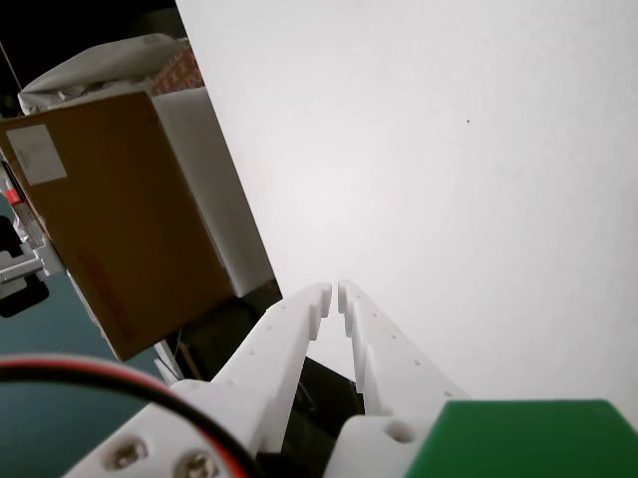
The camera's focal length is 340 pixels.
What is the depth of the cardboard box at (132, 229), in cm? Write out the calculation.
True size ≈ 44.3 cm
Edges: (66, 108), (184, 323)
Size in the image = √((184 − 66)² + (323 − 108)²) = 245 px
Distance = focal length × true size ÷ size in the image = 340 × 44.3 ÷ 245 = 61.5 cm
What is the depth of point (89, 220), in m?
0.604
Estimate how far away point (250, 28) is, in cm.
29.8
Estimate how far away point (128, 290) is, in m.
0.658
